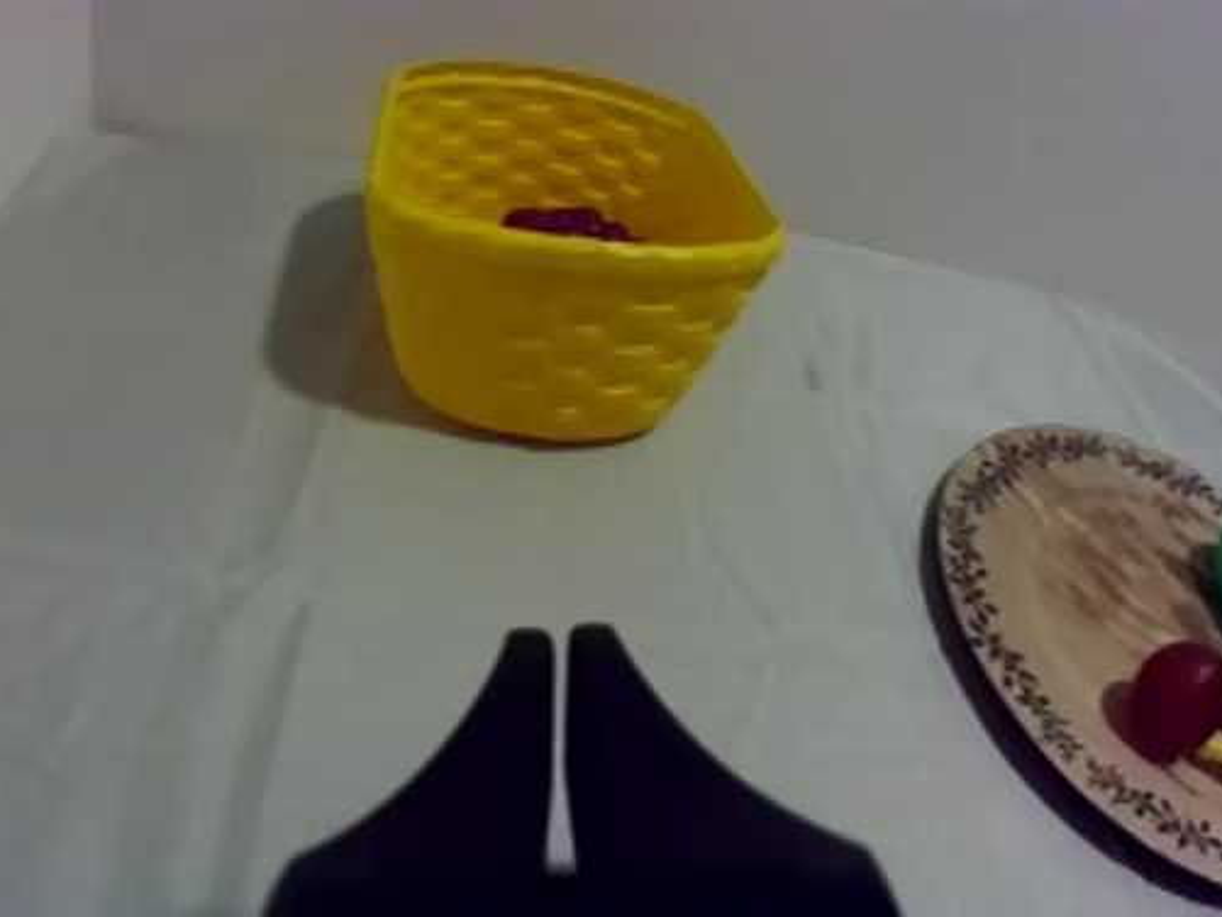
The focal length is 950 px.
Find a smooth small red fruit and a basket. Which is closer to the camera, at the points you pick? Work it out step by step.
Smooth small red fruit: pixel (1181, 679), depth ≈ 33.5 cm
Basket: pixel (557, 330), depth ≈ 39.4 cm
Depths: 33.5 < 39.4
Closer to the camera: smooth small red fruit
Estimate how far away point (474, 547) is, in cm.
39.1
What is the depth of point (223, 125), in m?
0.651
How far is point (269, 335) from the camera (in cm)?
48.1
